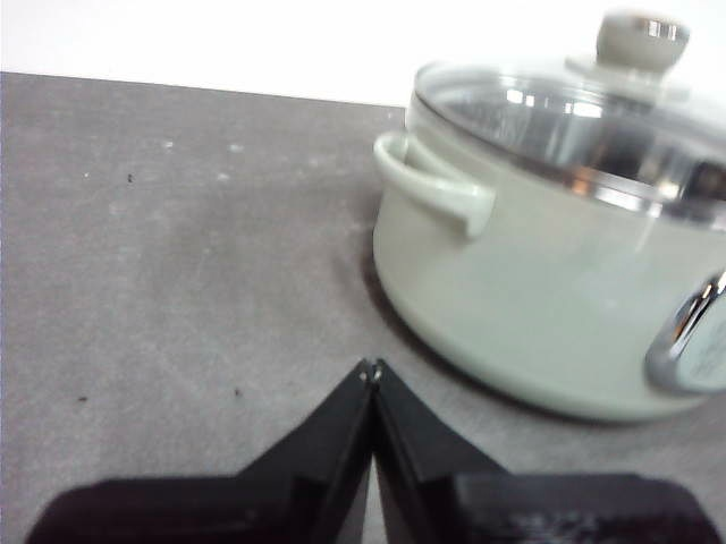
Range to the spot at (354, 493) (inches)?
4.0

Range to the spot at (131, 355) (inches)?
11.0

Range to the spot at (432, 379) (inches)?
12.1

